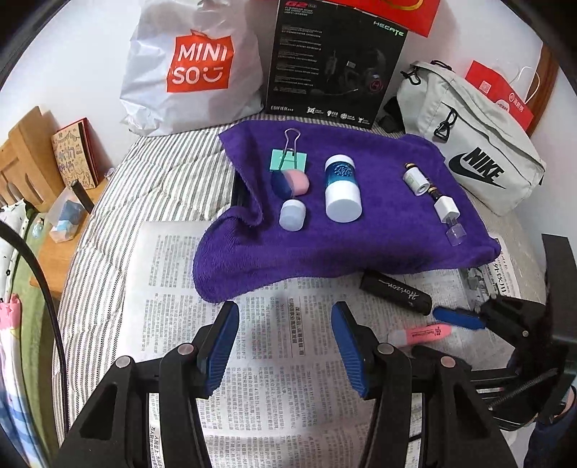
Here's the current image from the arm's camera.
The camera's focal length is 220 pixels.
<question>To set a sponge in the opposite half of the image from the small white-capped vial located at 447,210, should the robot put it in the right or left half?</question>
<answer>Left</answer>
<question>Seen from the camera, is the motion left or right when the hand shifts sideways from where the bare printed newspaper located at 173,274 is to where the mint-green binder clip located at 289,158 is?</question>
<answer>Right</answer>
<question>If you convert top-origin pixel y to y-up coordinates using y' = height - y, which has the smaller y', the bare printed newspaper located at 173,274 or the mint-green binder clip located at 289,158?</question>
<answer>The bare printed newspaper</answer>
